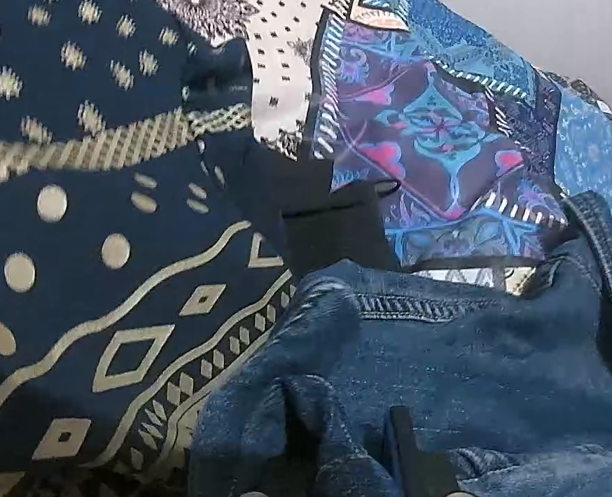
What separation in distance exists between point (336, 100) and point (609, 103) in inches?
58.71

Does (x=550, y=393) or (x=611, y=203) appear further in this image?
(x=611, y=203)

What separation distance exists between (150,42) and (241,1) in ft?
0.615

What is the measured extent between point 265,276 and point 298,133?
17.0 cm

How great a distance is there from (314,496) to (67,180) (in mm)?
93

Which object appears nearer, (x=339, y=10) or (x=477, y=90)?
(x=339, y=10)

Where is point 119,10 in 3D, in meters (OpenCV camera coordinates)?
(-0.080, -0.102, 0.149)

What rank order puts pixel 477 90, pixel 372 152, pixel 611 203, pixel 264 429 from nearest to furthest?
pixel 264 429 → pixel 372 152 → pixel 477 90 → pixel 611 203

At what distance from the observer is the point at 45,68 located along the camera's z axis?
11.1 centimetres

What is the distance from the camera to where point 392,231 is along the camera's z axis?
0.247 meters

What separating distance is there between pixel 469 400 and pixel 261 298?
8.5cm

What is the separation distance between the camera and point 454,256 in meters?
0.225

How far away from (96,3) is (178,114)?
6.5 centimetres

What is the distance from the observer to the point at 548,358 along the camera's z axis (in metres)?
0.163

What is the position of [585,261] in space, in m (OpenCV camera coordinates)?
(0.136, 0.002, 0.180)

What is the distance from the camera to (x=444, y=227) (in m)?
0.239

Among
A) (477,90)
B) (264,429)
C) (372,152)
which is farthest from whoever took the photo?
(477,90)

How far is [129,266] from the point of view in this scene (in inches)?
3.82

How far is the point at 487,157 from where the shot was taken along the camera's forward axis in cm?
27.0

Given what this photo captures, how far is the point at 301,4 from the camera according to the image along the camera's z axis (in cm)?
33.9

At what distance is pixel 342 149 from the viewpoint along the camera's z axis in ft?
0.915

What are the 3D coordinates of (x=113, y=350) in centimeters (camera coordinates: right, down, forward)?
(-4.2, 2.1, 8.6)

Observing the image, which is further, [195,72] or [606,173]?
[606,173]
